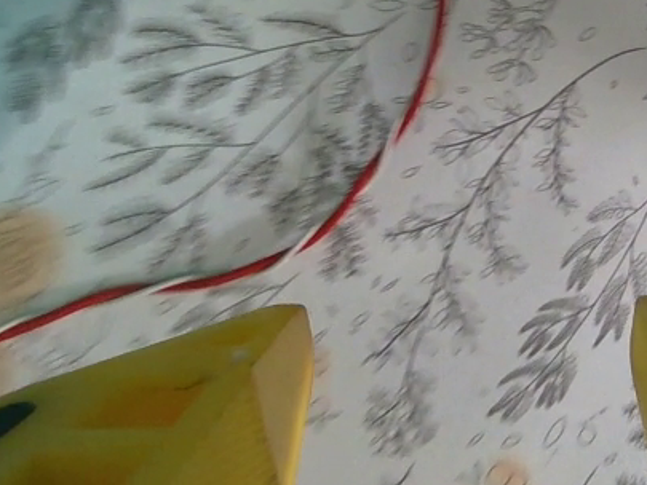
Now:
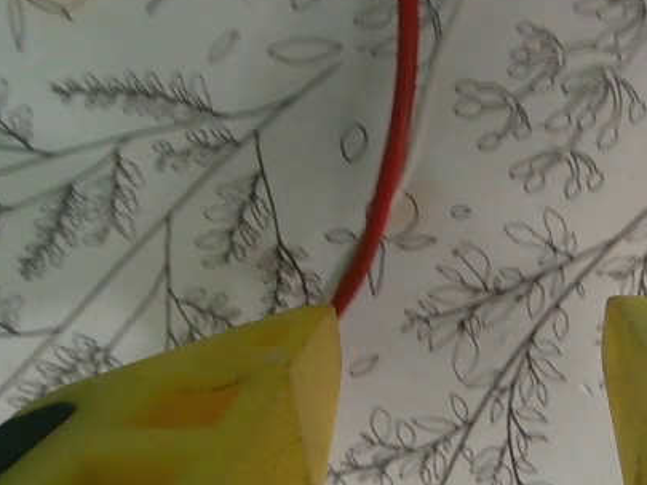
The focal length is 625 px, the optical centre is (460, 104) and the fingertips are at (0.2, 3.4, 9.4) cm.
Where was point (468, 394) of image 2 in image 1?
[465, 191]
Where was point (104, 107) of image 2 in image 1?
[288, 29]
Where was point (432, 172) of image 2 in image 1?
[448, 68]
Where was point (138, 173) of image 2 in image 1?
[301, 62]
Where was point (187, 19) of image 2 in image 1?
out of view
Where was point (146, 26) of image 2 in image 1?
out of view
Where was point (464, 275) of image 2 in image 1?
[463, 124]
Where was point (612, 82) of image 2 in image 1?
[538, 27]
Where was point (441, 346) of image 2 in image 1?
[451, 163]
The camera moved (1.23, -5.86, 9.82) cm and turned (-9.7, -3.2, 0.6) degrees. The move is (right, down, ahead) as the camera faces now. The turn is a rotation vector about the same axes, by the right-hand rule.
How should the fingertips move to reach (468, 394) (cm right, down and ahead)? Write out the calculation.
In image 1: (465, 191)
Lens distortion: small
Corrected for the turn = (465, 191) rotated by (9.7, 3.2, -0.6) degrees = (500, 84)
Disparity in y = 84 − 394 = -310 px
Pixels from centre = 84 − 104 = -20 px
Depth = (focal length × move down − pixels from centre × move ahead) ÷ disparity = (625 × (-5.86) − (-20) × 9.82) ÷ (-310) = (-3662.5 − (-196.4)) ÷ (-310) = -3466.1 ÷ (-310) = 11.2 cm
Right of the camera = (x − centre x) × depth ÷ focal length = (468 − 460) × 11.2 ÷ 625 = 0.1 cm
Down from the camera = (y − centre y) × depth ÷ focal length = (394 − 104) × 11.2 ÷ 625 = 5.2 cm
Offset = (right, down, depth) − fingertips = (0.1, 5.2, 11.2) − (0.2, 3.4, 9.4) = (-0.1, 1.8, 1.8) cm
Between the fingers? no
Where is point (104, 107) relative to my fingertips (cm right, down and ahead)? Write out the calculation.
In image 1: (288, 29)
Lens distortion: small
Corrected for the turn = (288, 29) rotated by (9.7, 3.2, -0.6) degrees = (318, -78)
Disparity in x = 318 − 104 = 214 px
Pixels from centre = 318 − 460 = -142 px
Depth = (focal length × move right − pixels from centre × move ahead) ÷ disparity = (625 × 1.23 − (-142) × 9.82) ÷ 214 = (768.75 − (-1394.44)) ÷ 214 = 2163.19 ÷ 214 = 10.1 cm
Right of the camera = (x − centre x) × depth ÷ focal length = (104 − 460) × 10.1 ÷ 625 = -5.8 cm
Down from the camera = (y − centre y) × depth ÷ focal length = (107 − 104) × 10.1 ÷ 625 = 0.0 cm
Offset = (right, down, depth) − fingertips = (-5.8, 0.0, 10.1) − (0.2, 3.4, 9.4) = (-6.0, -3.4, 0.7) cm
Between the fingers? no
